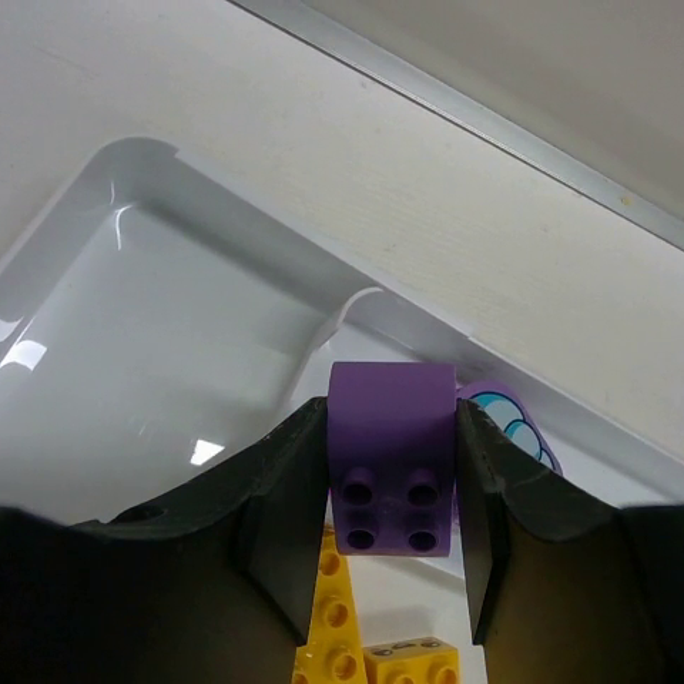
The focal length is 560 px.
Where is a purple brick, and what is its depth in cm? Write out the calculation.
Position in the image: (392, 456)
Edges: (391, 362), (391, 555)
Size in the image = 555 - 362 = 193 px
Physical size ~ 5.1 cm
Depth = focal length * physical size / size in the image = 560 * 5.1 / 193 = 14.8 cm
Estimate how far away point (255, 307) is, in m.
0.213
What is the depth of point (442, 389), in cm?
14.1
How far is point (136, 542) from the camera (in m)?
0.044
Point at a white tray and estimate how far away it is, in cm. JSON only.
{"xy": [136, 287], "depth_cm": 19.6}
